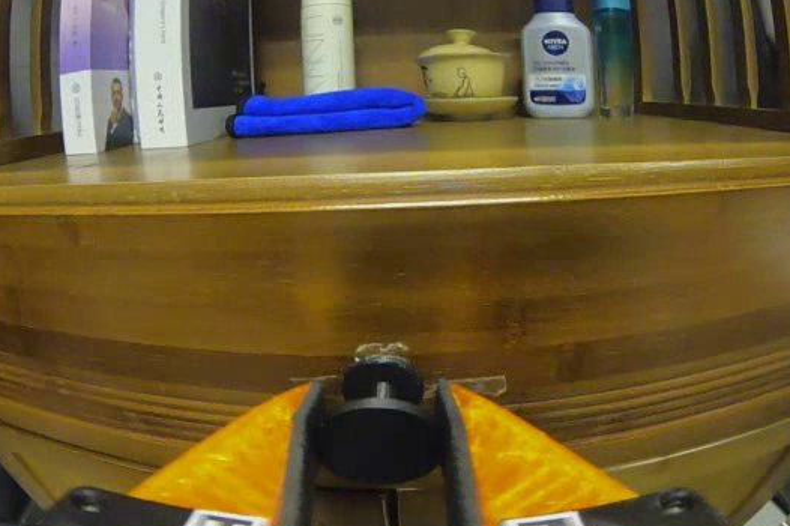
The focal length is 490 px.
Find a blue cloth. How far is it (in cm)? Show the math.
Location: (352, 110)
Endpoints: (232, 117), (424, 105)
Size in pixels = √((424 − 232)² + (117 − 105)²) = 192 px
Real size ≈ 13.6 cm
Distance = focal length × real size ÷ size in pixels = 490 × 13.6 ÷ 192 = 34.7 cm
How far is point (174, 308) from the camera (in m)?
0.156
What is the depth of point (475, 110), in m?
0.379
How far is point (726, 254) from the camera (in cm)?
15.0
